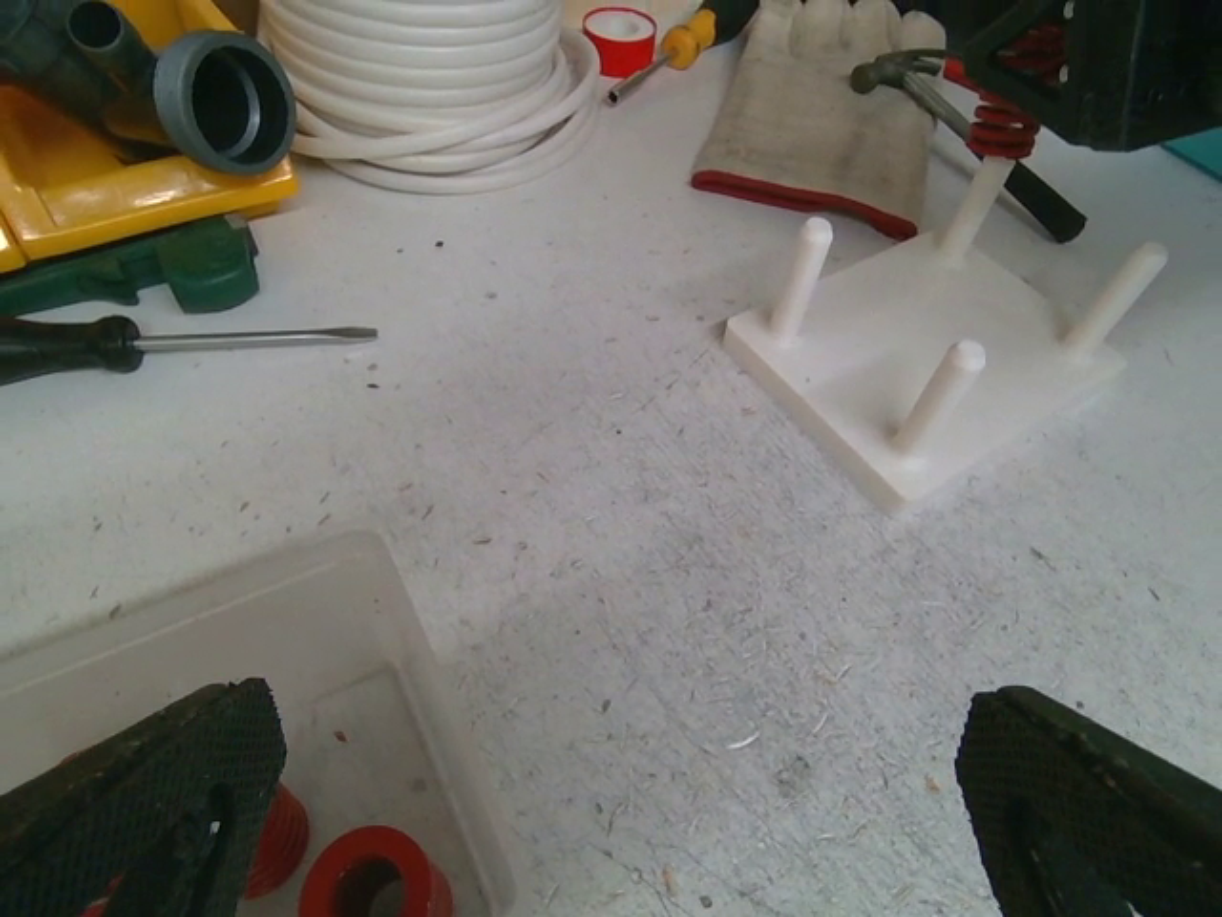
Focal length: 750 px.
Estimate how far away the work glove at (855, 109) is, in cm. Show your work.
Actual size ≈ 12.9 cm
Opposite edges: (735, 80), (933, 129)
Size in pixels = √((933 - 735)² + (129 - 80)²) = 204 px
Distance from the camera = focal length · actual size / size in pixels = 750 · 12.9 / 204 = 47.4 cm
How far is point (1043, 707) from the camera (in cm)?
8.5
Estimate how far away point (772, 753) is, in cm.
24.7
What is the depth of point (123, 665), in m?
0.246
